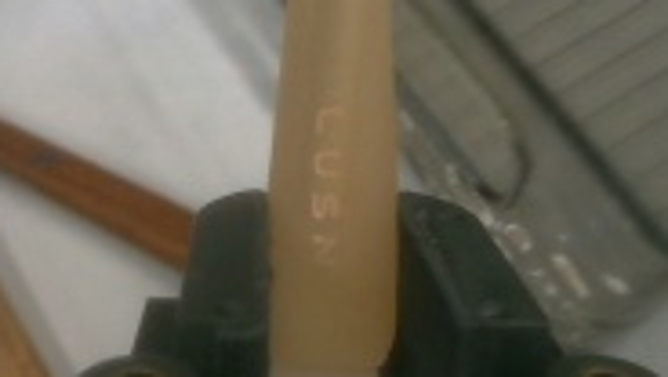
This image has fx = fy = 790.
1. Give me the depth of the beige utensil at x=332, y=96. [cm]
8.2
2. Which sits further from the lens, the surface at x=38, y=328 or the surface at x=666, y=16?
surface at x=666, y=16
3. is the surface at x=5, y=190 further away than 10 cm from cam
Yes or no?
yes
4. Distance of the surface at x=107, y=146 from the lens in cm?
21.8
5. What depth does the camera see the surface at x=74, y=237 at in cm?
20.7
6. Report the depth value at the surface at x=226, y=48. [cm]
23.2
